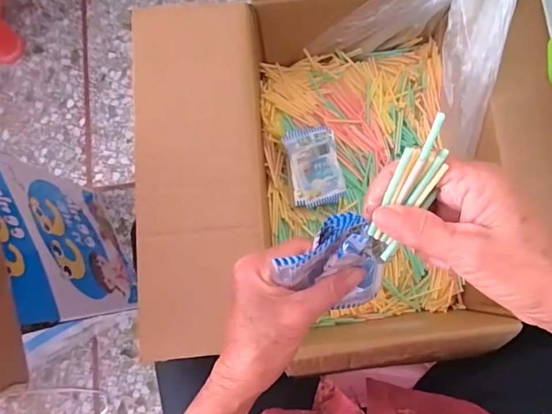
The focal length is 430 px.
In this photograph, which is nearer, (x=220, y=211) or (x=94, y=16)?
(x=220, y=211)

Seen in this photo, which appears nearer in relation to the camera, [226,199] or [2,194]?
[226,199]

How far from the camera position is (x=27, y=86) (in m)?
1.16

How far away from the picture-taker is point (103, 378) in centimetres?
102.3

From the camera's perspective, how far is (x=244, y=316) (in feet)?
0.97

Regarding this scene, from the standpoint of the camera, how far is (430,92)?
58.9 cm

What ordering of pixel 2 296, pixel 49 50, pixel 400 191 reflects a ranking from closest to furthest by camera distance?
pixel 400 191, pixel 2 296, pixel 49 50

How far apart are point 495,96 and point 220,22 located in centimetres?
31.0

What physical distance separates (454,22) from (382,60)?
0.16 meters

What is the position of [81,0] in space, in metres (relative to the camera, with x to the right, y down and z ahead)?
(-0.513, -0.550, 1.190)

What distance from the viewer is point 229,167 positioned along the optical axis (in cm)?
45.4

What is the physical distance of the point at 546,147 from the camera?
1.395 ft

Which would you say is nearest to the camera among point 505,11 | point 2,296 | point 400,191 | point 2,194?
point 400,191

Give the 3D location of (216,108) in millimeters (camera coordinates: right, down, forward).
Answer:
(-62, -104, 460)

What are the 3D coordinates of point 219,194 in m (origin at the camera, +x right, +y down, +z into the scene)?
(-0.058, -0.013, 0.453)

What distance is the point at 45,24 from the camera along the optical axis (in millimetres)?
1186

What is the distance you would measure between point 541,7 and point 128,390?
41.65 inches

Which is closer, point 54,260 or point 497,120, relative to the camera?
point 497,120

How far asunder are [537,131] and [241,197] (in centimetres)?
31.9

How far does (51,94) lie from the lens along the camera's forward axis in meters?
1.15

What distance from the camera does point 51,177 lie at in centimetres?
89.2

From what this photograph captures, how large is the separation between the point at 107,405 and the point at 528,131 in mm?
1012

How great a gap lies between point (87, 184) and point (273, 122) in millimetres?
674
